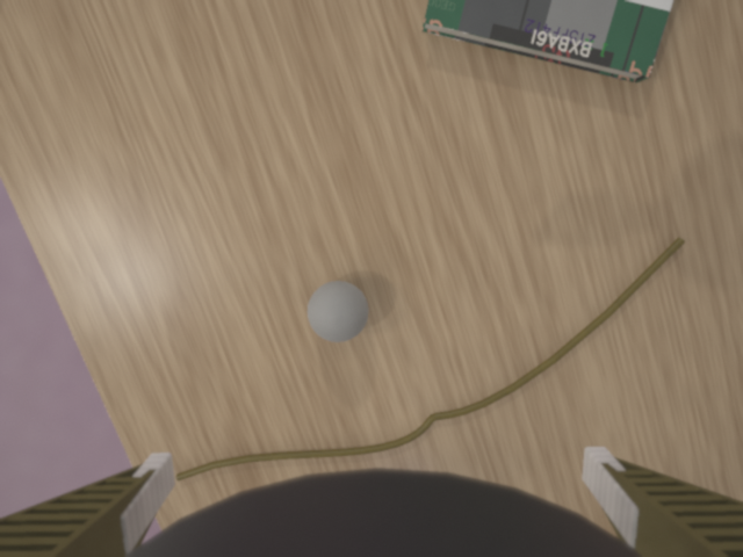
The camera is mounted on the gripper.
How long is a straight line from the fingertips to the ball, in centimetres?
About 16.9 centimetres.

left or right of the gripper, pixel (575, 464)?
It's right for pixel (575, 464).

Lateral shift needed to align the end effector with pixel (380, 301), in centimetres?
Approximately 0.4 centimetres right.

